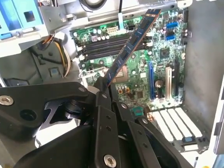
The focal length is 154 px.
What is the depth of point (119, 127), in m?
0.101
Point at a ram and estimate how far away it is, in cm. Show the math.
Pixel: (131, 44)
Endpoints: (106, 81), (155, 9)
Size in the image = sqrt((155 - 106)^2 + (81 - 9)^2) = 87 px
Actual size ≈ 7.9 cm
Depth = focal length * actual size / size in the image = 154 * 7.9 / 87 = 14.0 cm
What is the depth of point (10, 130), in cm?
6.4
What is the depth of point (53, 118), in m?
0.101
